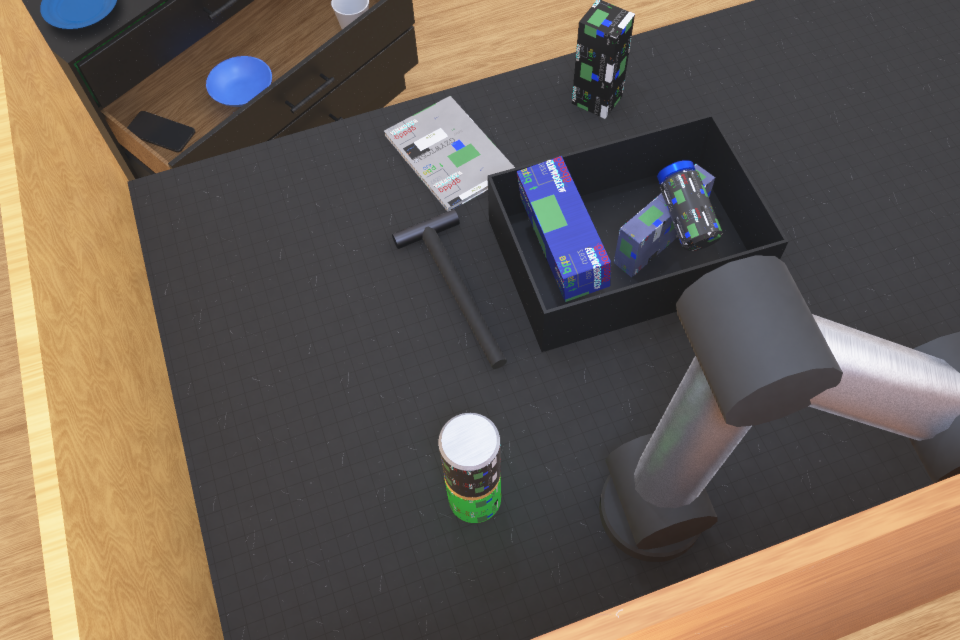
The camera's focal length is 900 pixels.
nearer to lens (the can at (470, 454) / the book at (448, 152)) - the can
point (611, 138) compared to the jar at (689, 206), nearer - the jar at (689, 206)
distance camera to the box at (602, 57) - 4.9 ft
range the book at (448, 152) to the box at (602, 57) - 1.0 ft
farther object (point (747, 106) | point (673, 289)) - point (747, 106)
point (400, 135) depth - 5.2 ft
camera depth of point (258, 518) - 4.2 ft
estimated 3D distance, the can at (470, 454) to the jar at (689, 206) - 1.7 ft
